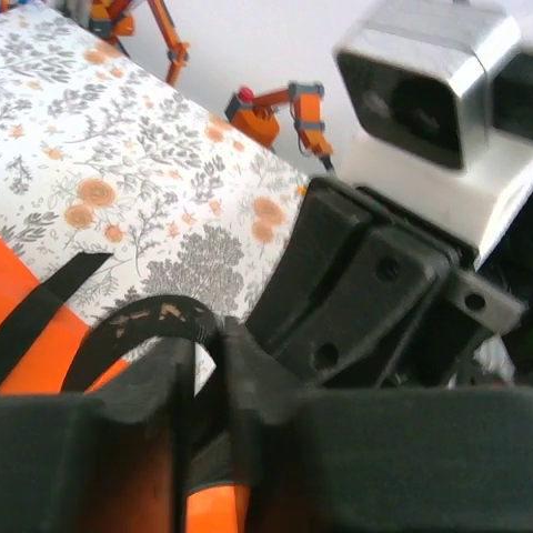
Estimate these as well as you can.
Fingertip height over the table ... 23 cm
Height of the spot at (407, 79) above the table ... 31 cm
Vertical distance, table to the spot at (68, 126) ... 0 cm
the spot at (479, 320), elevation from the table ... 28 cm
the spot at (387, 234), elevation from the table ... 28 cm
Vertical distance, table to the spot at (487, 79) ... 32 cm
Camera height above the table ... 35 cm
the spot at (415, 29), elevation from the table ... 32 cm
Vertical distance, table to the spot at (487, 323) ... 28 cm
